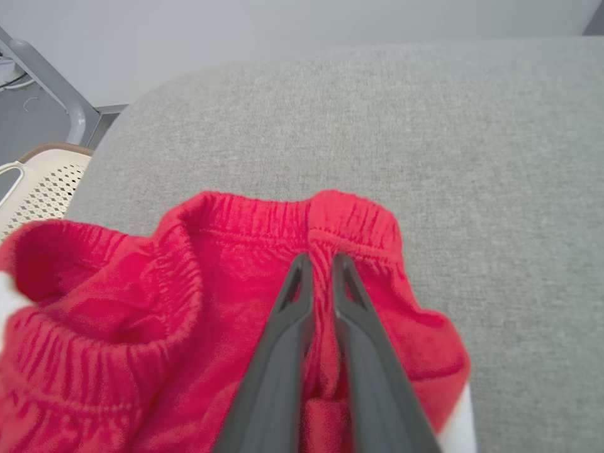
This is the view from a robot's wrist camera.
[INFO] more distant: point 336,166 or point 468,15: point 468,15
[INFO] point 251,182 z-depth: 0.182 metres
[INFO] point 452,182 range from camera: 0.160 metres
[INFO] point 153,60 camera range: 0.557 metres
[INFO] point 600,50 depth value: 0.202 metres
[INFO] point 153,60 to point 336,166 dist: 0.531 metres
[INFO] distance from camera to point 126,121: 0.242 metres
